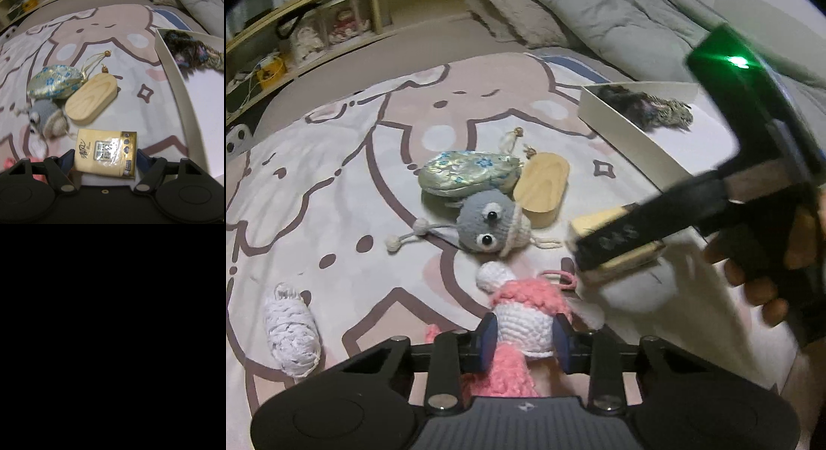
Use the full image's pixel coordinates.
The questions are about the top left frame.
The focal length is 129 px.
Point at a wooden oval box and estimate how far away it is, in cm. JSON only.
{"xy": [91, 100], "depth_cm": 18.1}
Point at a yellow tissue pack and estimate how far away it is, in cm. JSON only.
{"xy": [106, 154], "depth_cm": 12.7}
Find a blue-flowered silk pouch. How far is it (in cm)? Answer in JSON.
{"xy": [55, 84], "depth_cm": 16.7}
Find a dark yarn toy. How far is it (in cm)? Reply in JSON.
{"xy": [195, 50], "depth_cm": 16.0}
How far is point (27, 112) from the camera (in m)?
0.207
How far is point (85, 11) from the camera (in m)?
0.344
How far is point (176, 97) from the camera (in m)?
0.170
